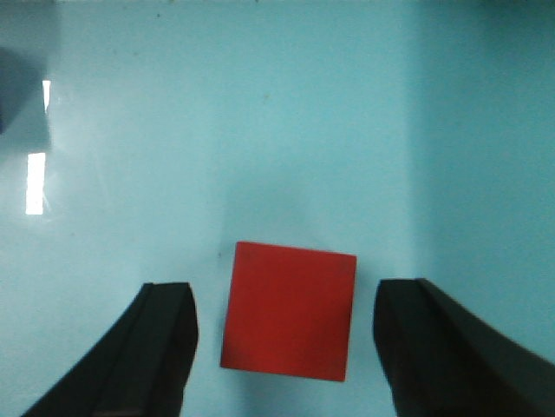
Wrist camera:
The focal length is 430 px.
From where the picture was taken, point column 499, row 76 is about 0.177 m away.
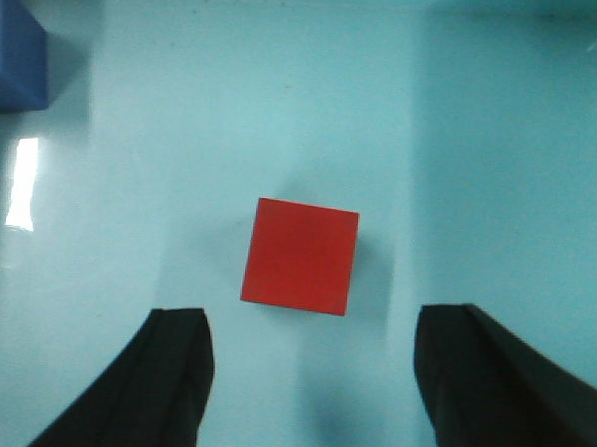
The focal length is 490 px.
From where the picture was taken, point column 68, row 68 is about 0.212 m away.
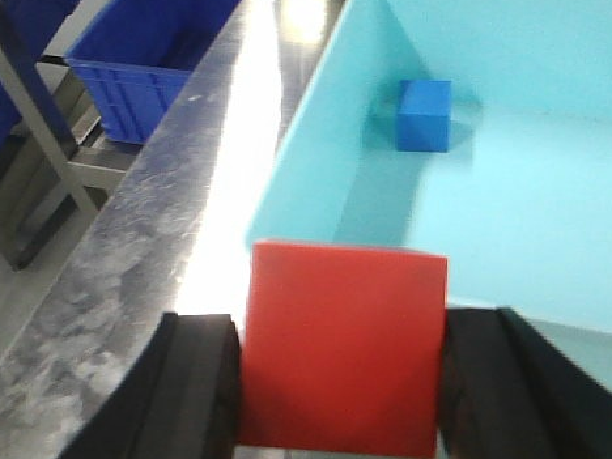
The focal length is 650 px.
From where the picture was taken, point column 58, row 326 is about 0.394 m away.
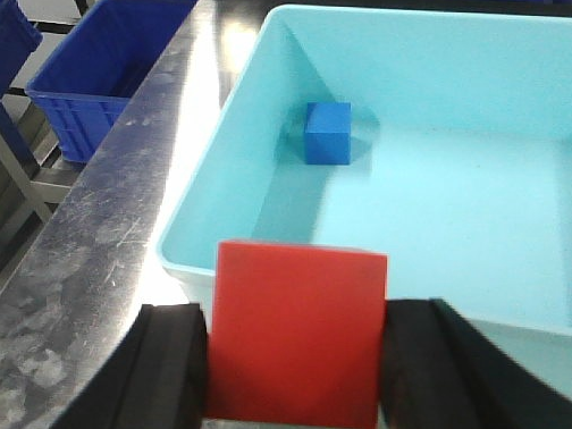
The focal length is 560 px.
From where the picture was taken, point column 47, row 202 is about 1.086 m away.
